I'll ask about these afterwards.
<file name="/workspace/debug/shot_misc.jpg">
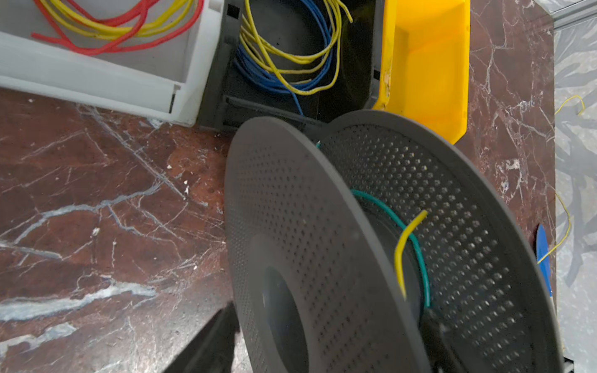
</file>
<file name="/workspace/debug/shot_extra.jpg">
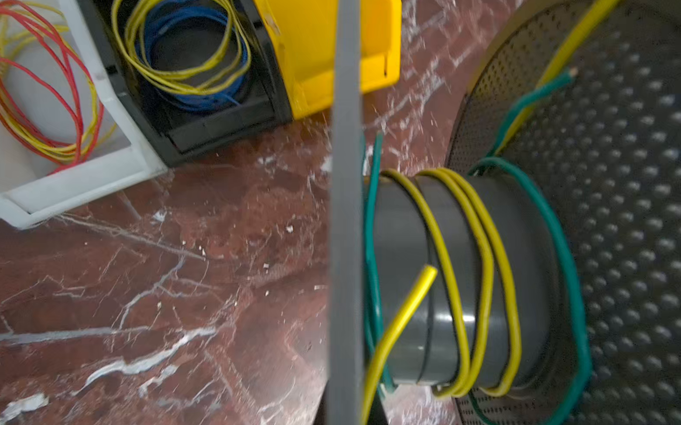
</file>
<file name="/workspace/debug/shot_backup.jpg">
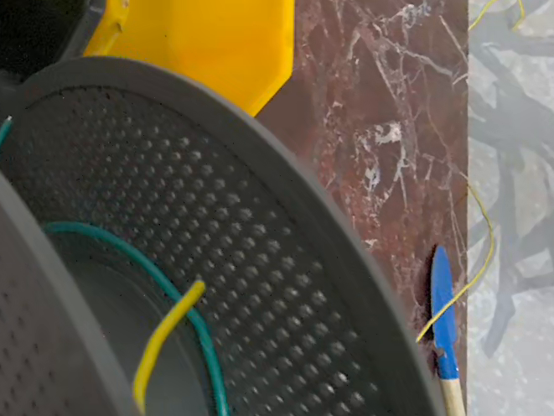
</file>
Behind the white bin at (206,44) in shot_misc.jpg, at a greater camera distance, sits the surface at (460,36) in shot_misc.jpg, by 0.11 meters.
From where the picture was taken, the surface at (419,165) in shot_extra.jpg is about 0.34 meters away.
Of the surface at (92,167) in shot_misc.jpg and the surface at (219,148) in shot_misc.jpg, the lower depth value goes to the surface at (92,167) in shot_misc.jpg.
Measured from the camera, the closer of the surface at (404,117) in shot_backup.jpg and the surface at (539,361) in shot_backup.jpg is the surface at (404,117) in shot_backup.jpg.
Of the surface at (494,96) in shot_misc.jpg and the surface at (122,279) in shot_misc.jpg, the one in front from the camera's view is the surface at (122,279) in shot_misc.jpg.
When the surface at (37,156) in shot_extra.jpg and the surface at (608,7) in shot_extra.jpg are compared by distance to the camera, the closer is the surface at (608,7) in shot_extra.jpg.
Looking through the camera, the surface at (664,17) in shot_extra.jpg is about 0.06 meters away.
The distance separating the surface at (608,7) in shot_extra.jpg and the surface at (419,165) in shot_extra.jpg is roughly 0.26 meters.
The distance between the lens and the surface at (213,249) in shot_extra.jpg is 0.29 meters.
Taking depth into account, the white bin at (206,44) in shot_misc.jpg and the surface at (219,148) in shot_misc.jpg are 0.09 meters apart.
